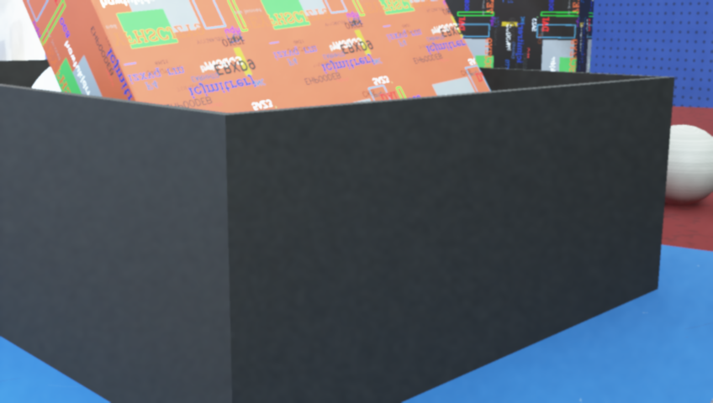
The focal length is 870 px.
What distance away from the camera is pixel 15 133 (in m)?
0.372

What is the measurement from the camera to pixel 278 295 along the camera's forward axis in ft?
0.953

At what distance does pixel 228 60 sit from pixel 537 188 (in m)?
0.153

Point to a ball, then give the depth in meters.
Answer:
[689, 165], 0.691 meters

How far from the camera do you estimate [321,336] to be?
308 mm

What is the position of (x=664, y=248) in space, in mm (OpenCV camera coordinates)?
(207, 32, 585)

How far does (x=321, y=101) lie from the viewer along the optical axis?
426mm

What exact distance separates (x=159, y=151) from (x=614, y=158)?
0.244 m

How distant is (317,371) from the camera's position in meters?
0.309

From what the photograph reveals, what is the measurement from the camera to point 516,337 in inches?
15.69

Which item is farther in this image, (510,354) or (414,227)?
(510,354)

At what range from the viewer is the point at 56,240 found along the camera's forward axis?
35.8 centimetres

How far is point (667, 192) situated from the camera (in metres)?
0.707

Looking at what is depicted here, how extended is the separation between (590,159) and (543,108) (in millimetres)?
51

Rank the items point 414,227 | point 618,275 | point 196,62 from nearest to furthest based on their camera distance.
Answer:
1. point 414,227
2. point 196,62
3. point 618,275

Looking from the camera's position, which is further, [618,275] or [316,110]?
[618,275]

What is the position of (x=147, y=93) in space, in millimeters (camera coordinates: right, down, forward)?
(-89, -46, 370)

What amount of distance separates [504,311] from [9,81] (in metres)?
0.406
